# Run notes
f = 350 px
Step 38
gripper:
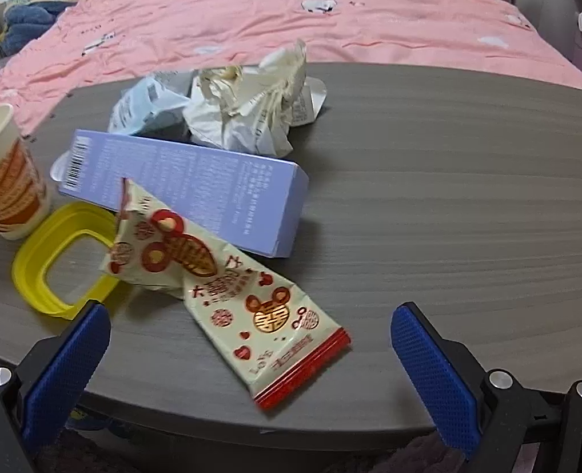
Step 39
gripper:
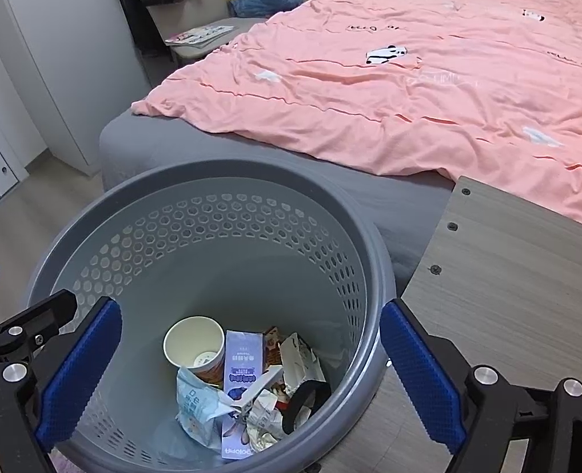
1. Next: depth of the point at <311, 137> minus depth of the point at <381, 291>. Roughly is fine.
~14 inches.
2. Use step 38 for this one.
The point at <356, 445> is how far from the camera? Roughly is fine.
~5 inches.
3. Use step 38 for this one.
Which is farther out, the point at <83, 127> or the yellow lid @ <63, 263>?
The point at <83, 127>.
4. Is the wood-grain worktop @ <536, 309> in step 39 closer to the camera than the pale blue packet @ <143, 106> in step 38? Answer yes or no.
Yes.
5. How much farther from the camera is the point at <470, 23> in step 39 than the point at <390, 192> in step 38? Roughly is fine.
22 inches.
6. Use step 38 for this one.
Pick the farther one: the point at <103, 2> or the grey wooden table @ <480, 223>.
The point at <103, 2>.
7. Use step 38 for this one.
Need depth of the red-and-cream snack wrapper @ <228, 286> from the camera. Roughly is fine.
~6 inches.
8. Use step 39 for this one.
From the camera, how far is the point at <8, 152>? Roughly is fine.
~58 inches.
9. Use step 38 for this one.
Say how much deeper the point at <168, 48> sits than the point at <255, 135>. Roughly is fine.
~15 inches.
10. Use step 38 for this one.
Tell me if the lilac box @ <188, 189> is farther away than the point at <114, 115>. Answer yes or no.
No.
